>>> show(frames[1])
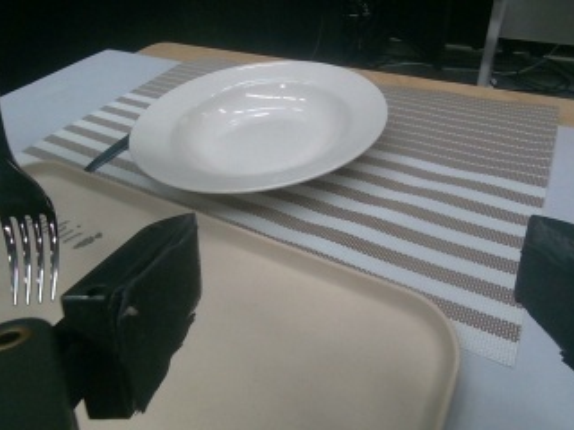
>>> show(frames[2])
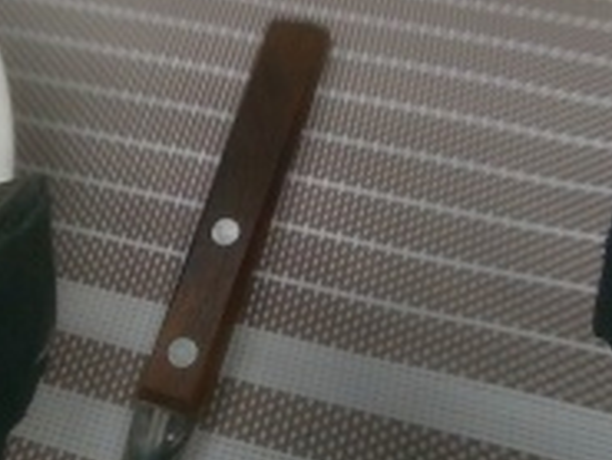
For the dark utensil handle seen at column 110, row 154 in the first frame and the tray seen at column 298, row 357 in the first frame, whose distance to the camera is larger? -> the dark utensil handle
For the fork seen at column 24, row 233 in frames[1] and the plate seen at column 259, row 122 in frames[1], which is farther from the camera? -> the plate
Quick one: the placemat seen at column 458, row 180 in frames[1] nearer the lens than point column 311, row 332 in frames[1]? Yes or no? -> no
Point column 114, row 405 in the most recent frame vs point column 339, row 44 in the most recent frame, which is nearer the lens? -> point column 114, row 405 in the most recent frame
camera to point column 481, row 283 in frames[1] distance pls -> 0.219 metres
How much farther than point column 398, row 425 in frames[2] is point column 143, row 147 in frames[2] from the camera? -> 0.028 metres
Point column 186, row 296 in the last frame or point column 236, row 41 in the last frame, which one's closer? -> point column 186, row 296 in the last frame
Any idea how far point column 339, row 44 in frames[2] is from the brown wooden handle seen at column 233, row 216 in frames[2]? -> 0.060 metres
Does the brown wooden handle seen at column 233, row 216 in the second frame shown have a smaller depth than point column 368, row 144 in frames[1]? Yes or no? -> yes
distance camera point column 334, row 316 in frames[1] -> 0.215 metres
